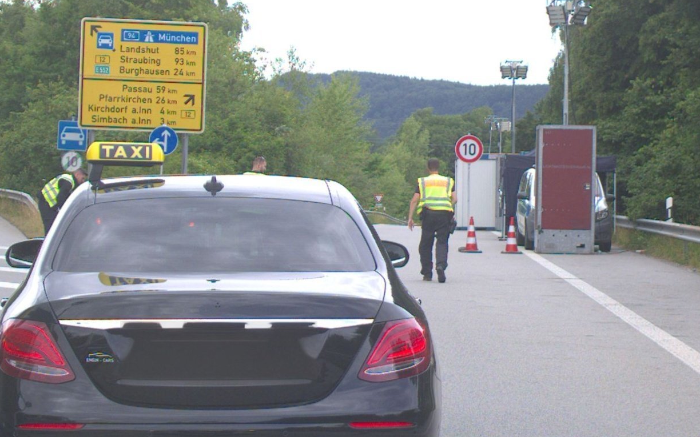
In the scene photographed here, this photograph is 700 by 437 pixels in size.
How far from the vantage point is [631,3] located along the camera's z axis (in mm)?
59889

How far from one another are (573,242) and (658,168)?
27.0 feet

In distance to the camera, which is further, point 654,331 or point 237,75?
point 237,75

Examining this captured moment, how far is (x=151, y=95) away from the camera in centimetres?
5160

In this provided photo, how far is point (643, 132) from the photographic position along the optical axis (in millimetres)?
58428

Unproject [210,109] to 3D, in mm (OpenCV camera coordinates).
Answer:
(-3701, -2858, 51827)

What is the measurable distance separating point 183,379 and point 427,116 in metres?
34.8

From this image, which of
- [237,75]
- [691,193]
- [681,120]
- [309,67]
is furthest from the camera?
[309,67]

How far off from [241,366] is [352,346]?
429 millimetres

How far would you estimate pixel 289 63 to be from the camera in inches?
2521

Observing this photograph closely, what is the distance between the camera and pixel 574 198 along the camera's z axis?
4116 centimetres

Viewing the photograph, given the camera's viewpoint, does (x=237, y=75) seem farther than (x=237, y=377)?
Yes

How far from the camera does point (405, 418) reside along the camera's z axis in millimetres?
7084

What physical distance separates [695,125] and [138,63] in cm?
1512

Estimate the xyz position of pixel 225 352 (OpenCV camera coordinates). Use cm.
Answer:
(-45, 49, 718)

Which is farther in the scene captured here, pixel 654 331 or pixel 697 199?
pixel 697 199

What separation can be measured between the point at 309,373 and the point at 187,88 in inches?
1773

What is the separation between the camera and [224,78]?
202ft

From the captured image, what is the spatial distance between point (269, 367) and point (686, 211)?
34566mm

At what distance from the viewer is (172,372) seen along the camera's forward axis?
7151 mm

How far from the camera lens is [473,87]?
137ft

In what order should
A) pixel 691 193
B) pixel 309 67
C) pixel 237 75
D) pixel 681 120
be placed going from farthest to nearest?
pixel 309 67 > pixel 237 75 > pixel 681 120 > pixel 691 193

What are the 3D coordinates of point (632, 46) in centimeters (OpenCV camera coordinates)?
(878, -530, 6068)
